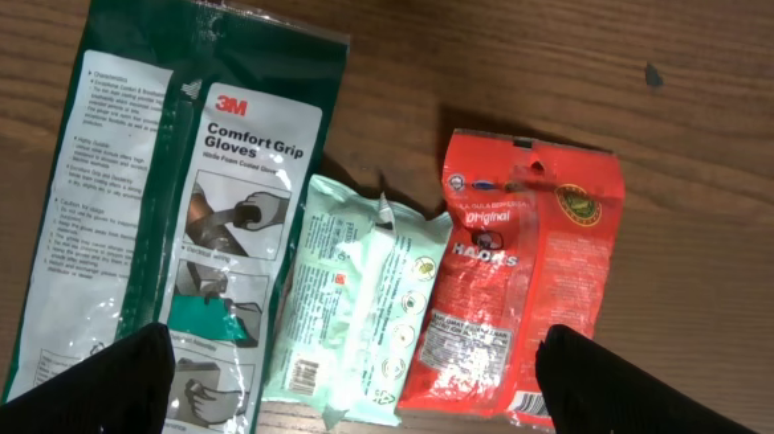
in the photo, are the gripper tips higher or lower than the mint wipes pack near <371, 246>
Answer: The gripper tips are lower in the photo.
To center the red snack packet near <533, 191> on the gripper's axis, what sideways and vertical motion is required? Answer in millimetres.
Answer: The gripper should go 98 millimetres to the right and 28 millimetres down.
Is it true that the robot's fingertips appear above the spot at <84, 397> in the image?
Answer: Yes.
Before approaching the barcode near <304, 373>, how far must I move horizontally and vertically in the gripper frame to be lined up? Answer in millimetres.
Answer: In the gripper's own frame, pointing the fingers straight at the barcode near <304, 373> calls for a shift of 25 millimetres to the left and 112 millimetres down.
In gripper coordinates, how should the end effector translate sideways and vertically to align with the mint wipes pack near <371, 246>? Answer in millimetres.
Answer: The alignment correction needed for the mint wipes pack near <371, 246> in gripper coordinates is 10 millimetres to the right and 50 millimetres down.
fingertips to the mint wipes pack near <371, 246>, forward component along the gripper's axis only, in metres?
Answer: About 0.118 metres.
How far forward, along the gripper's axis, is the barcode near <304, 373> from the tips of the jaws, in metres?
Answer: Roughly 0.092 metres ahead of the tips.
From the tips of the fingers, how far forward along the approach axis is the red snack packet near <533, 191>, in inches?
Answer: 5.5 inches from the fingertips.
